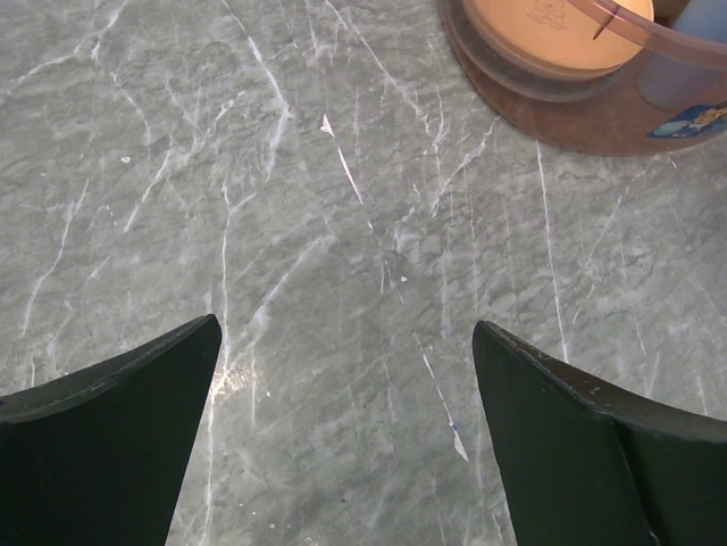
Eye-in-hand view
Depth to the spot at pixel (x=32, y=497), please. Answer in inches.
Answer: 2.7 inches.
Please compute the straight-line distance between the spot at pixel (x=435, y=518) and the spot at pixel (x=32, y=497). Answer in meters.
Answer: 0.311 meters.
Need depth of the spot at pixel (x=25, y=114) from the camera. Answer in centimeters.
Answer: 37.5 centimeters.
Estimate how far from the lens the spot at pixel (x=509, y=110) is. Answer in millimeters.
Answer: 451 millimeters.
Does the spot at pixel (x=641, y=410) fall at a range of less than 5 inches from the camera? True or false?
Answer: True.
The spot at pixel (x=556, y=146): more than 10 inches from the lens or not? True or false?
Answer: True.
